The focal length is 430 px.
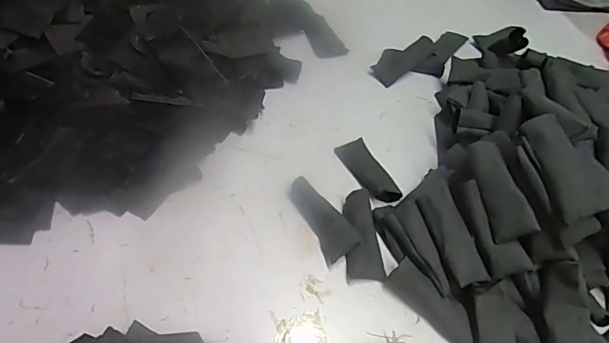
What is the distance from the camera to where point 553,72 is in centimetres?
54.4

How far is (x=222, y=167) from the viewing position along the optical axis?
0.540 m

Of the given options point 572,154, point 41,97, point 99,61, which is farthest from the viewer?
point 99,61

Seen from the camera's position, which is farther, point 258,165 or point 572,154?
point 258,165

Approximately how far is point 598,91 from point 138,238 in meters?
0.588

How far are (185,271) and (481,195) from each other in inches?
12.62

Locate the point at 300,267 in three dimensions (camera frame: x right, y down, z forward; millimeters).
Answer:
(-5, 104, 468)

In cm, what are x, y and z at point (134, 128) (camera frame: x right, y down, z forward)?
(-20.5, -5.2, 52.1)

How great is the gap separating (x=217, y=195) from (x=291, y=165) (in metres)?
0.104

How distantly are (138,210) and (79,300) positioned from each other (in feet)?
0.368

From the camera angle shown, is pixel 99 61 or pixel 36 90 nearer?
pixel 36 90

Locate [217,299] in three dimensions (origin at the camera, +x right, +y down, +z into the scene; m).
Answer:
(-0.088, 0.130, 0.437)

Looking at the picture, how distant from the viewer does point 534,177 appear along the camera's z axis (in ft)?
1.379

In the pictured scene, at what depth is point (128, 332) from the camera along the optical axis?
1.324ft

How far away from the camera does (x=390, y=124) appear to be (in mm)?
630

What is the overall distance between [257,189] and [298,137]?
109mm

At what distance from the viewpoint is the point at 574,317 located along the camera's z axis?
16.13 inches

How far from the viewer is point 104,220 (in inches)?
18.98

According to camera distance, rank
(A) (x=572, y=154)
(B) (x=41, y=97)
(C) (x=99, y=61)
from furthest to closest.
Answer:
(C) (x=99, y=61) → (B) (x=41, y=97) → (A) (x=572, y=154)

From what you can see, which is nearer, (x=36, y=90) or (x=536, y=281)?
(x=536, y=281)

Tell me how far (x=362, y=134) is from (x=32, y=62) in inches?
16.86

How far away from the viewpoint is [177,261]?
45.9cm

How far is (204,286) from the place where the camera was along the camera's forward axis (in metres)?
0.445
